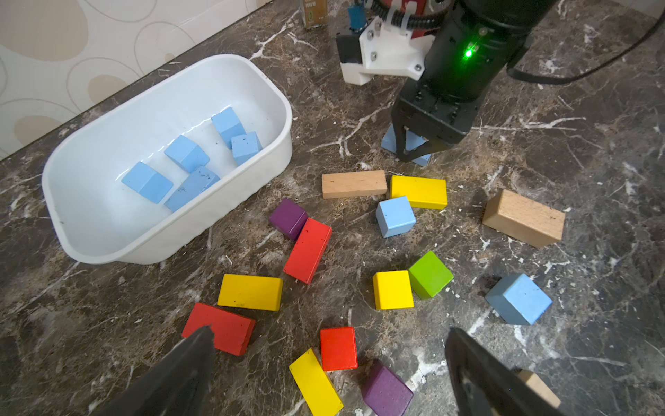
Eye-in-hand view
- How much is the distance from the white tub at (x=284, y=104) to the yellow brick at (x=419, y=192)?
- 0.176m
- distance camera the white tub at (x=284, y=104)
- 0.256m
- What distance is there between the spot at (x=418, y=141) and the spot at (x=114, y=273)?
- 0.381m
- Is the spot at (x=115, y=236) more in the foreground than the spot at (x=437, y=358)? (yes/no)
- no
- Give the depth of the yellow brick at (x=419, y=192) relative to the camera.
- 0.263m
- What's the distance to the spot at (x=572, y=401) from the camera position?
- 0.199m
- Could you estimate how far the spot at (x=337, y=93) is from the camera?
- 0.347m
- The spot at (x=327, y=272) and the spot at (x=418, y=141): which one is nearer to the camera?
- the spot at (x=327, y=272)
